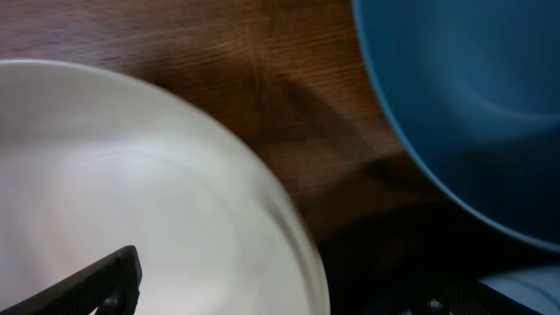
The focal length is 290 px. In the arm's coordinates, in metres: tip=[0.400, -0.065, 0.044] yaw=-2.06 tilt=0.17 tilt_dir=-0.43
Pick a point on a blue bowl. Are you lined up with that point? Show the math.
Blue bowl: pixel (461, 56)
Spot straight below the gripper: (278, 197)
Gap right in the picture ≈ 0.081 m
Gap up in the picture ≈ 0.070 m
Picture right, in the arm's axes = (cos(yaw), sin(yaw)) = (cos(-2.06), sin(-2.06)) = (-0.470, -0.883)
Picture up, in the arm's axes = (-sin(yaw), cos(yaw)) = (0.883, -0.470)
Move = gap right · picture right + gap up · picture up = 0.081 · (-0.470, -0.883) + 0.070 · (0.883, -0.470) = (0.024, -0.104) m
New position = tip + move = (0.400, -0.065) + (0.024, -0.104) = (0.424, -0.169) m
Distance to move = √(0.024² + (-0.104)²) = 0.107 m
Lined up (within 0.02 m)? 0.107 ≥ 0.02, so no
